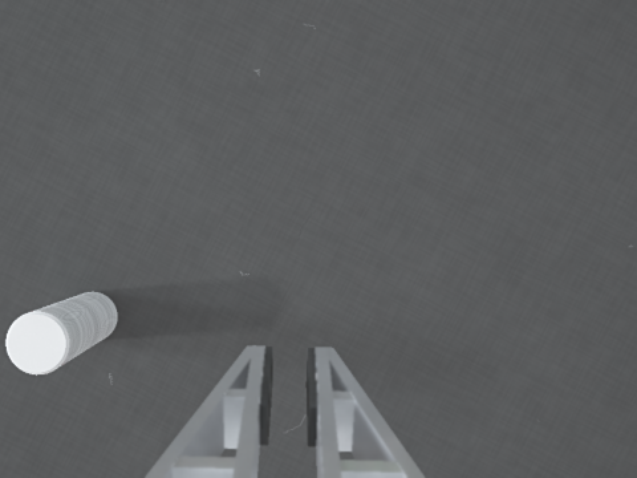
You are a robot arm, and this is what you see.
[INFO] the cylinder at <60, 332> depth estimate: 9.6 inches
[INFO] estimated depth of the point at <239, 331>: 12.5 inches
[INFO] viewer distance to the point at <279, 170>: 12.4 inches
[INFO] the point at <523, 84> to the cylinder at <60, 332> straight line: 9.2 inches
